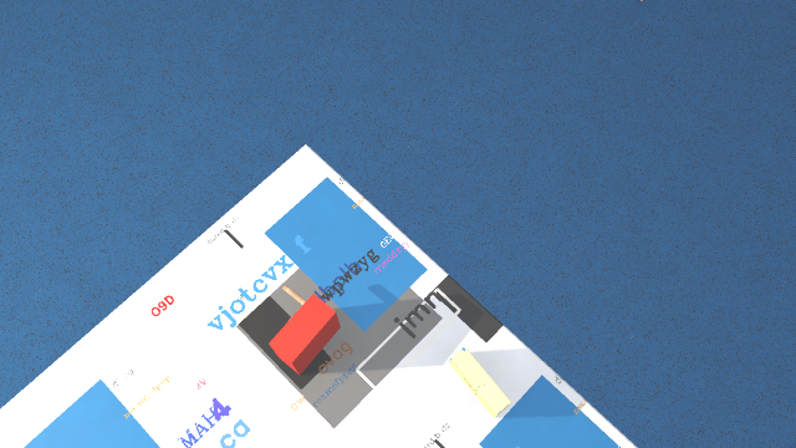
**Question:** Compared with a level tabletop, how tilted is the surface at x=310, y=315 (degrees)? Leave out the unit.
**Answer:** 0

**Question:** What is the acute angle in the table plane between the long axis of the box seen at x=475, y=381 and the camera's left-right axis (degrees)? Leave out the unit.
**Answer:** 52

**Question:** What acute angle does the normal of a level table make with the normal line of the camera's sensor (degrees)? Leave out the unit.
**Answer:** 22

